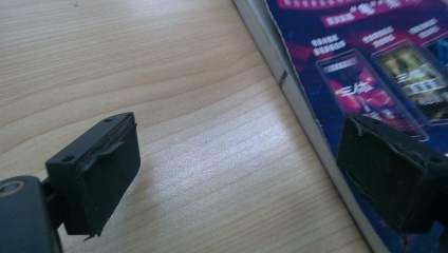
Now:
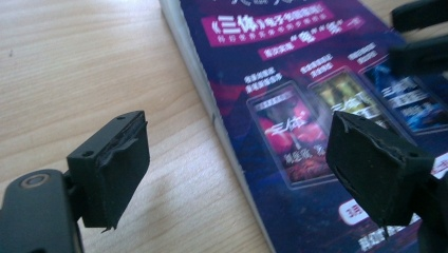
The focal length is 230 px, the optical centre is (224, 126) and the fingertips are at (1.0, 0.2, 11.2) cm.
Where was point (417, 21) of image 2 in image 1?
out of view
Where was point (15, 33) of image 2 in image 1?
out of view
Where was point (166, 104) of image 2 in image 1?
[231, 63]
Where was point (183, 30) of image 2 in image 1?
out of view
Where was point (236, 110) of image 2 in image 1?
[308, 69]
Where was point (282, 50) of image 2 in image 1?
[343, 19]
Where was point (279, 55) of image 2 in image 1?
[341, 24]
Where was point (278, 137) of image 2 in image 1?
[347, 99]
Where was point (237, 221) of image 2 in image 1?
[310, 175]
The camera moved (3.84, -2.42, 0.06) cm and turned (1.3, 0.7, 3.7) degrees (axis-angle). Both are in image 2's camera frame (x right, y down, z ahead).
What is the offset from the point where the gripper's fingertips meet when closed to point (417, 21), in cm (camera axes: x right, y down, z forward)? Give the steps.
Match in image 1: out of view, so can't triangulate
Estimated depth ~ 19.7 cm
Right of the camera ~ 16.8 cm
Down from the camera ~ -9.1 cm
From the fingertips = (right, down, depth) - fingertips = (16.8, -9.1, 19.7) - (1.0, 0.2, 11.2) = (15.8, -9.3, 8.5) cm
If I closed now, would that point be between the fingertips? no
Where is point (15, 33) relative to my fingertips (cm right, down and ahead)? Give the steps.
Match in image 1: out of view, so can't triangulate
Estimated depth ~ 16.9 cm
Right of the camera ~ -15.5 cm
Down from the camera ~ -6.9 cm
From the fingertips = (right, down, depth) - fingertips = (-15.5, -6.9, 16.9) - (1.0, 0.2, 11.2) = (-16.5, -7.1, 5.7) cm
If I closed now, would that point be between the fingertips? no
